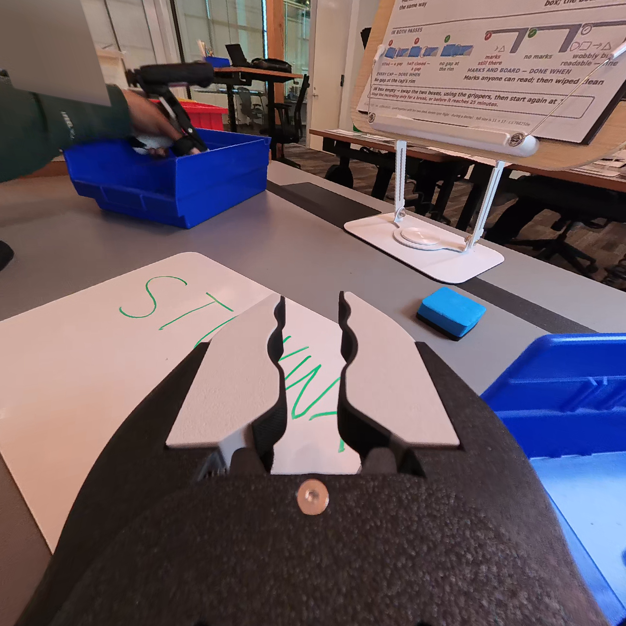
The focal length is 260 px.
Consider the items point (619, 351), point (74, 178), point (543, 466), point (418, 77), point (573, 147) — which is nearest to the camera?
point (619, 351)

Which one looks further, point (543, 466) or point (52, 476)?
point (543, 466)

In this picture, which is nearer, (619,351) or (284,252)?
(619,351)

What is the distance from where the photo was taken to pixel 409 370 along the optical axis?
0.270ft

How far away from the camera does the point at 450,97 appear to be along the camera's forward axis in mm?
304

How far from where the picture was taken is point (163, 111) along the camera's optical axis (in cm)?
43.5

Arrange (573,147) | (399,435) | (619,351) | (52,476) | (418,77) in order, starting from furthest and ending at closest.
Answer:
(418,77), (573,147), (52,476), (619,351), (399,435)

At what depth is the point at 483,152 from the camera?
11.35 inches

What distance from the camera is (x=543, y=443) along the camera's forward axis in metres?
0.166

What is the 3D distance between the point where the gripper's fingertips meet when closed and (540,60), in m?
0.329

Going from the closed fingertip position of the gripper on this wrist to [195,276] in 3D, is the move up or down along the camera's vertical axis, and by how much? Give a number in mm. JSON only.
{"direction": "up", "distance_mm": 36}

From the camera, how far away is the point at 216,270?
329 millimetres

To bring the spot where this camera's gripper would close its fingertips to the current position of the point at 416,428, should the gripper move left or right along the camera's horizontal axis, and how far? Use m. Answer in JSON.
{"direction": "right", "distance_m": 0.026}

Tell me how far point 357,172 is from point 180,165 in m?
4.429

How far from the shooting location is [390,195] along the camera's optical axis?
321.3 centimetres

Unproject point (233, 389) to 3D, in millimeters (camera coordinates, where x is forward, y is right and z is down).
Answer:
(76, -23, 22)

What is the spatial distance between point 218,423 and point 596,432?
22.8cm

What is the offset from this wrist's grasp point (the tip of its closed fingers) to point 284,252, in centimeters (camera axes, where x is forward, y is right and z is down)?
(23.7, -4.1, -8.0)

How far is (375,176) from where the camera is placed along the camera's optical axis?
4.135 meters

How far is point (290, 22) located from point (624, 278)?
20.529ft

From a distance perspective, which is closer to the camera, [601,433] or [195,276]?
[601,433]

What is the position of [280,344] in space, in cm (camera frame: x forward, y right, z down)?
(10.5, -1.3, 1.3)

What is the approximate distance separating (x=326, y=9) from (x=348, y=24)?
0.572 m

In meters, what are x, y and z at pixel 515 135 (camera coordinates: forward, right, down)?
(0.252, 0.194, -0.171)

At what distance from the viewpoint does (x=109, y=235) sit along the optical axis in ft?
1.264

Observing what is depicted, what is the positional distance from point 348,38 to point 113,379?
5.922 metres

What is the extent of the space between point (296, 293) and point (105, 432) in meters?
0.204
